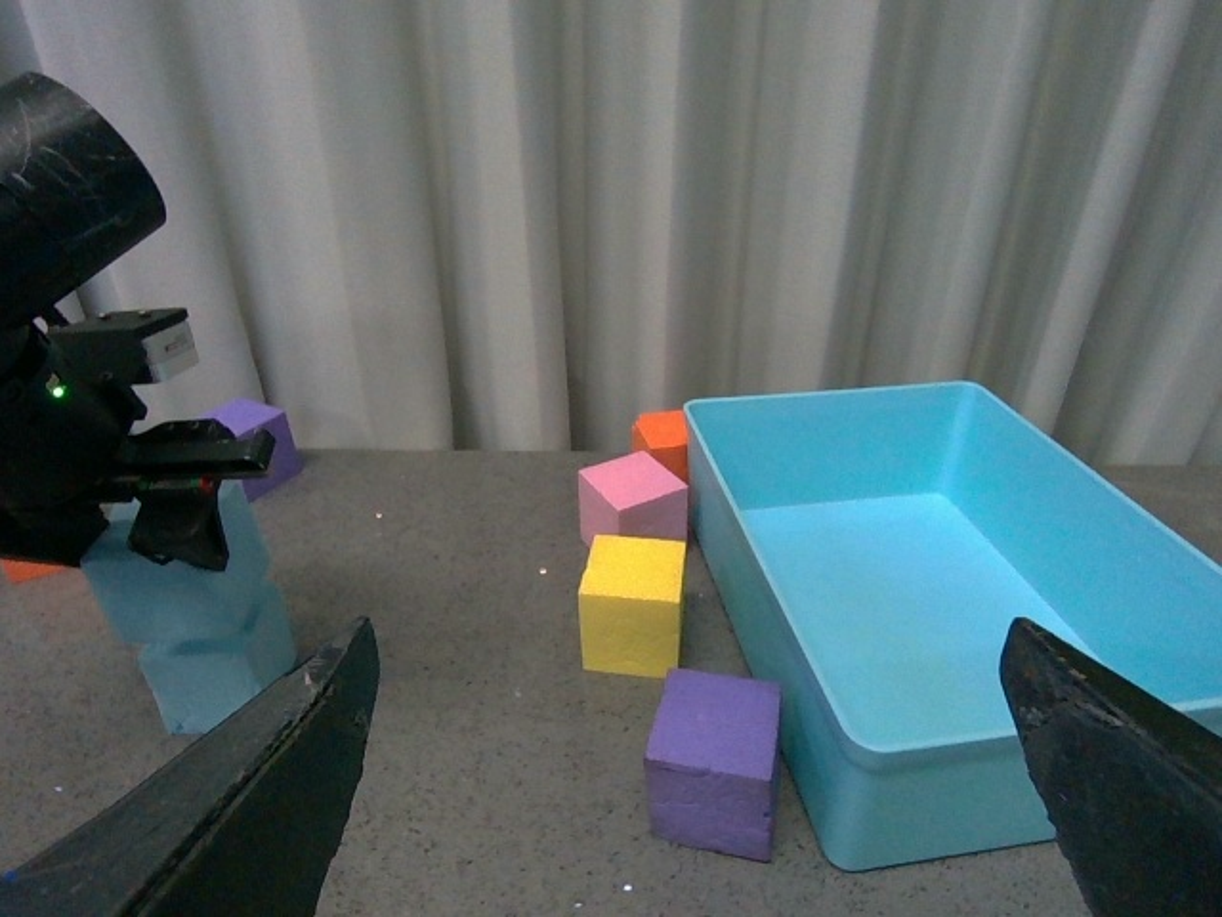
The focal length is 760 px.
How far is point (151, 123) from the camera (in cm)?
56.2
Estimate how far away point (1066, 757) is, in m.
0.09
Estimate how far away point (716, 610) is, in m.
0.51
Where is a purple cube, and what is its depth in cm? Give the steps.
Position in the image: (711, 755)
Opposite edges: (704, 847), (721, 674)
Size in the image = √((721 − 704)² + (847 − 674)²) = 174 px
Actual size ≈ 8.0 cm
Distance from the camera = focal length × actual size ÷ size in the image = 760 × 8.0 ÷ 174 = 34.9 cm
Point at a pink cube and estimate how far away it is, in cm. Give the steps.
Position in the image: (631, 495)
Opposite edges: (579, 499), (685, 494)
Size in the image = √((685 − 579)² + (499 − 494)²) = 106 px
Actual size ≈ 7.7 cm
Distance from the camera = focal length × actual size ÷ size in the image = 760 × 7.7 ÷ 106 = 55.2 cm
